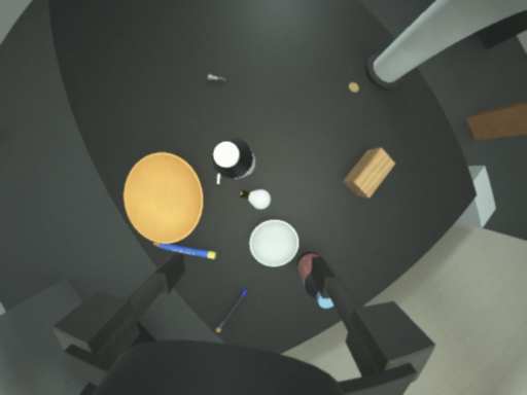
farther item, the block at pixel [368, 172] vs the marker at pixel [186, 250]: the marker
camera-to-pen at pixel [232, 310] distance: 43.9 centimetres
depth reading for the point at [217, 253]: 43.7 centimetres
